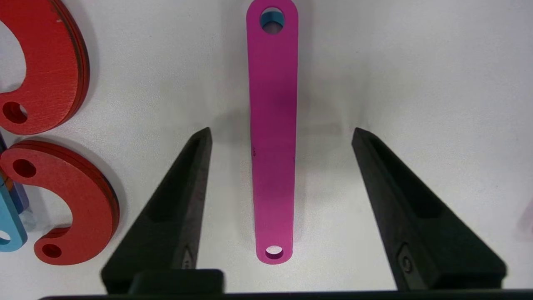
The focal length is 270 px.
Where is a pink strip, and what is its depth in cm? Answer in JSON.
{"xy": [272, 137], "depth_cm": 11.9}
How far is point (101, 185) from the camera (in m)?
0.13
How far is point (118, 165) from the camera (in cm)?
13.4
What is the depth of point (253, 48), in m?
0.10
